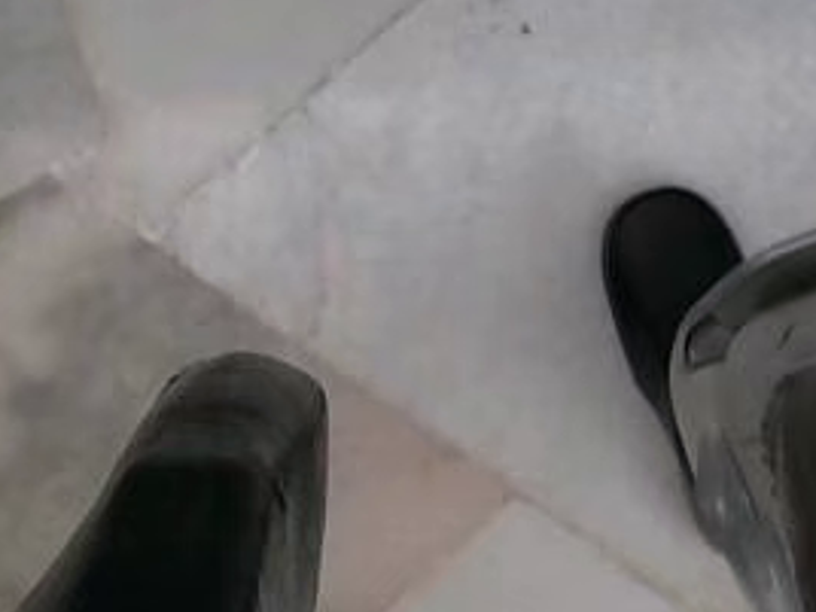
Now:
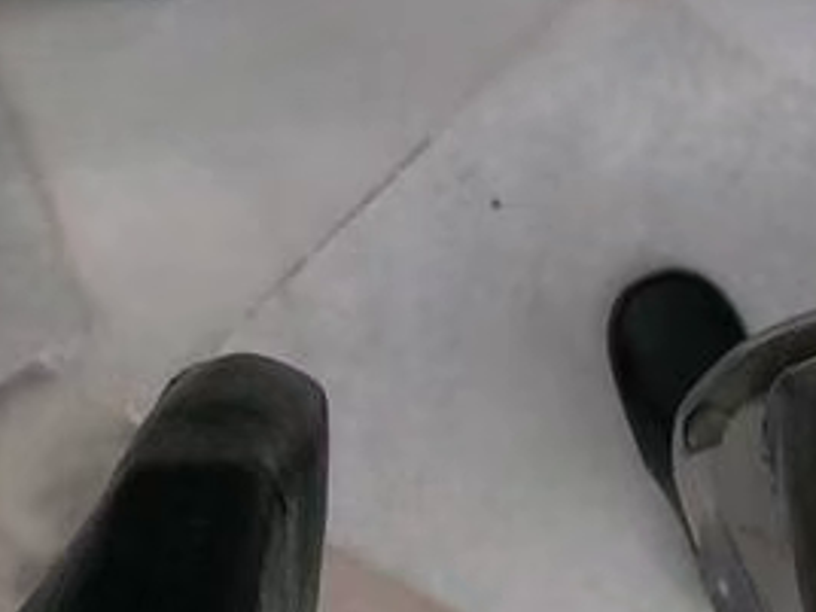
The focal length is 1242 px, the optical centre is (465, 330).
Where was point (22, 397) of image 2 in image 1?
[31, 210]
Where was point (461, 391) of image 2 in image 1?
[479, 220]
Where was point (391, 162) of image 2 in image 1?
out of view
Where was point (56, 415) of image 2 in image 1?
[64, 229]
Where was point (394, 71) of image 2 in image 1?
out of view
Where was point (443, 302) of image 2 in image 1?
[465, 128]
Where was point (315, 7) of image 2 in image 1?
out of view
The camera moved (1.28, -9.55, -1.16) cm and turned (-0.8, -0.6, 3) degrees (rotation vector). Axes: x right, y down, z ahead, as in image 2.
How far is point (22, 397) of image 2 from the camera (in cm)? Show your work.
Match in image 1: (31, 210)
Lens distortion: small
With the camera's turn undone = (31, 210) rotated by (0.8, 0.6, -3) degrees = (39, 215)
Disparity in y = 215 − 397 = -182 px
Pixels from centre = 215 − 330 = -115 px
Depth = (focal length × move down − pixels from centre × move ahead) / disparity = (1242 × (-9.55) − (-115) × (-1.16)) / (-182) = (-11861.1 − 133.4) / (-182) = -11994.5 / (-182) = 65.9 cm
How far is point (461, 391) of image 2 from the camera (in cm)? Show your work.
Match in image 1: (479, 220)
Lens distortion: small
With the camera's turn undone = (479, 220) rotated by (0.8, 0.6, -3) degrees = (486, 202)
Disparity in y = 202 − 391 = -189 px
Pixels from centre = 202 − 330 = -128 px
Depth = (focal length × move down − pixels from centre × move ahead) / disparity = (1242 × (-9.55) − (-128) × (-1.16)) / (-189) = (-11861.1 − 148.48) / (-189) = -12009.58 / (-189) = 63.5 cm
